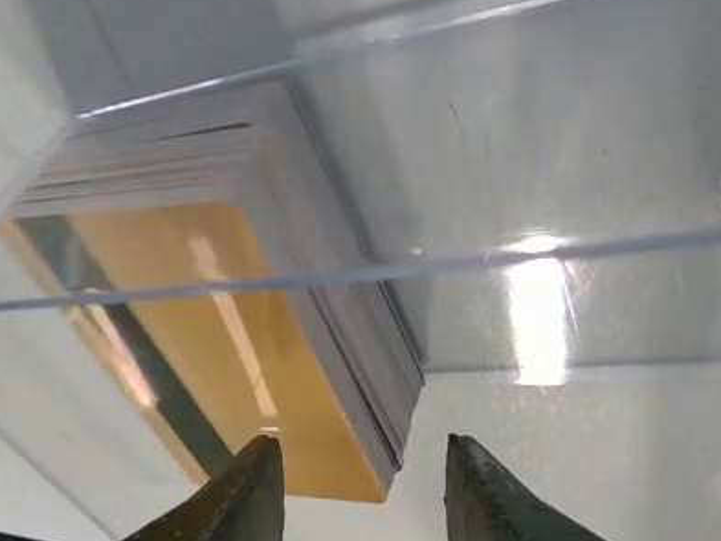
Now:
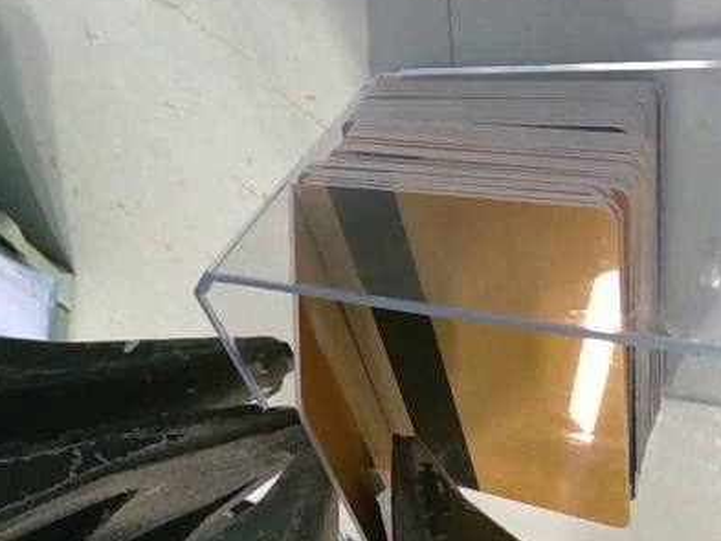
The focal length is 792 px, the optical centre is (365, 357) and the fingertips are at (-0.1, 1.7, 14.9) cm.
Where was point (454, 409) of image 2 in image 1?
[194, 405]
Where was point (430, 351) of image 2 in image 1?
[152, 349]
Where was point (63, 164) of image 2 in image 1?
out of view
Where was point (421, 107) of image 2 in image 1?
[103, 138]
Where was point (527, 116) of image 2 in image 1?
[181, 128]
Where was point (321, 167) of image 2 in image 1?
[12, 204]
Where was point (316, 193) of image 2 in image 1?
[8, 227]
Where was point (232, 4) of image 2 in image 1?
out of view
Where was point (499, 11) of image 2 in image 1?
[152, 44]
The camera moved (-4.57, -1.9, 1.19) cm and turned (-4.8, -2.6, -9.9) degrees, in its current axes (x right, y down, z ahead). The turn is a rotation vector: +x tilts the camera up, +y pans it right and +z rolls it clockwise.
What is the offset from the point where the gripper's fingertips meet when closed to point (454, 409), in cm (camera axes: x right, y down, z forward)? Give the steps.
In image 1: (194, 405)
Lens distortion: small
Without the rotation = (194, 405) rotated by (4.8, 2.6, 9.9) degrees = (231, 312)
Parallax in x = 231 - 454 = -223 px
Pixels from centre = 231 - 365 = -134 px
Depth = (focal length * move right - pixels from centre * move ahead) / parallax = (792 * (-4.57) - (-134) * 1.19) / (-223) = (-3619.44 - (-159.46)) / (-223) = -3459.98 / (-223) = 15.5 cm
Right of the camera = (x - centre x) * depth / focal length = (454 - 365) * 15.5 / 792 = 1.7 cm
Down from the camera = (y - centre y) * depth / focal length = (409 - 357) * 15.5 / 792 = 1.0 cm
From the fingertips = (right, down, depth) - fingertips = (1.7, 1.0, 15.5) - (-0.1, 1.7, 14.9) = (1.8, -0.7, 0.6) cm
Between the fingers? maybe
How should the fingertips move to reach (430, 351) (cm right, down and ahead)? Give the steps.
In image 1: (152, 349)
Lens distortion: small
Without the rotation = (152, 349) rotated by (4.8, 2.6, 9.9) degrees = (199, 250)
Parallax in x = 199 - 430 = -231 px
Pixels from centre = 199 - 365 = -166 px
Depth = (focal length * move right - pixels from centre * move ahead) / parallax = (792 * (-4.57) - (-166) * 1.19) / (-231) = (-3619.44 - (-197.54)) / (-231) = -3421.9 / (-231) = 14.8 cm
Right of the camera = (x - centre x) * depth / focal length = (430 - 365) * 14.8 / 792 = 1.2 cm
Down from the camera = (y - centre y) * depth / focal length = (351 - 357) * 14.8 / 792 = -0.1 cm
From the fingertips = (right, down, depth) - fingertips = (1.2, -0.1, 14.8) - (-0.1, 1.7, 14.9) = (1.3, -1.8, -0.1) cm
Between the fingers? maybe
